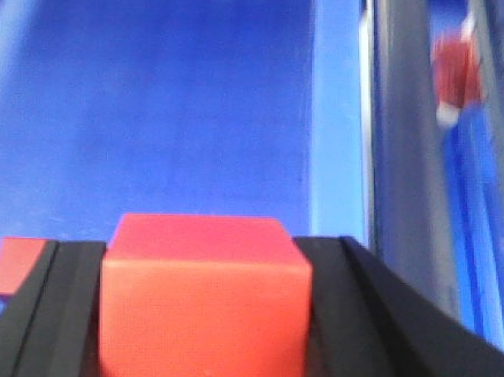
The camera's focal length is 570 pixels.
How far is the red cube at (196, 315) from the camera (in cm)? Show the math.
Real span: about 3.4 cm
Endpoints: (100, 315), (310, 315)
Span in the image = 310 - 100 = 210 px
Depth = focal length * real span / span in the image = 570 * 3.4 / 210 = 9.2 cm
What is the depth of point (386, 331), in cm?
8.3
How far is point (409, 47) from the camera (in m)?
0.393
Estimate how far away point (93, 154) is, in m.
0.406
